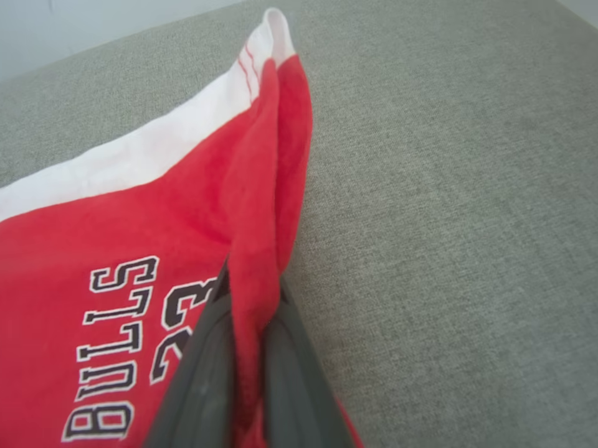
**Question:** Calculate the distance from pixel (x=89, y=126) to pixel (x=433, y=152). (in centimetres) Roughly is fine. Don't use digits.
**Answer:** seventeen centimetres

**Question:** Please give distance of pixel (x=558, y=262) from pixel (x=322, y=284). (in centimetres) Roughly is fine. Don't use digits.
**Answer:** nine centimetres

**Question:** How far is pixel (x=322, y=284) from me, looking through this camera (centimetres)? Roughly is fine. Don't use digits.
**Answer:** eleven centimetres

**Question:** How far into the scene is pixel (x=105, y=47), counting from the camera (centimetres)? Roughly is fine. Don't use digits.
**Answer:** nineteen centimetres

